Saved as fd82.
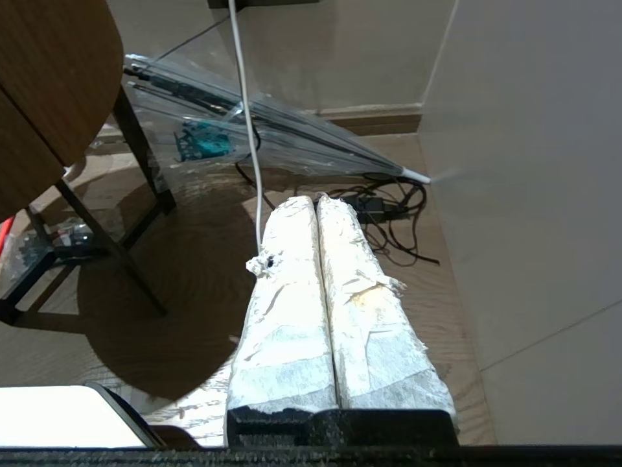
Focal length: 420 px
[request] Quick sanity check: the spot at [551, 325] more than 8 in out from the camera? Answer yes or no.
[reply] yes
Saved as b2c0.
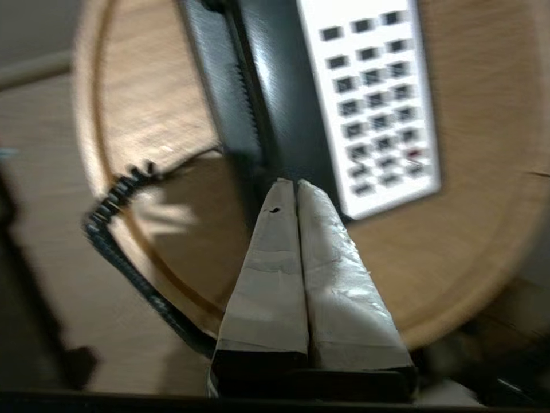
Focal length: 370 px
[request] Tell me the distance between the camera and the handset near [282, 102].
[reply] 9.5 in
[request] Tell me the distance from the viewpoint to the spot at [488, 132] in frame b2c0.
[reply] 13.7 in
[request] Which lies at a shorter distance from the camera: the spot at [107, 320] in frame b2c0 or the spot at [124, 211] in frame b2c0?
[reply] the spot at [124, 211] in frame b2c0
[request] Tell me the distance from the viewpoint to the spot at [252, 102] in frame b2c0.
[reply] 9.7 in
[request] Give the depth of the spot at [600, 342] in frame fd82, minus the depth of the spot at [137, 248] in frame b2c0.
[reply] 5.1 in
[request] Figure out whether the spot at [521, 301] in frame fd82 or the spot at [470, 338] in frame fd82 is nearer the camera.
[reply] the spot at [521, 301] in frame fd82
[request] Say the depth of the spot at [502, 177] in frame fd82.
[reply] 21.4 in
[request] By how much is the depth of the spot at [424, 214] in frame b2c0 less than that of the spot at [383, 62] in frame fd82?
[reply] 15.4 in
